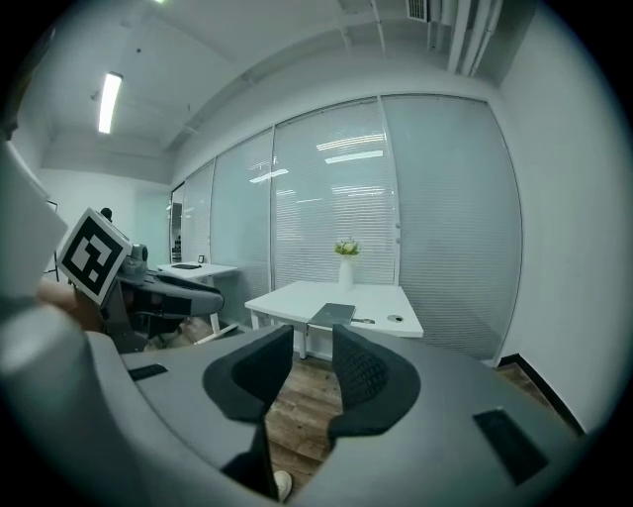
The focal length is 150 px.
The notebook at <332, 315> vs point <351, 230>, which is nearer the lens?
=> The notebook at <332, 315> is nearer the lens.
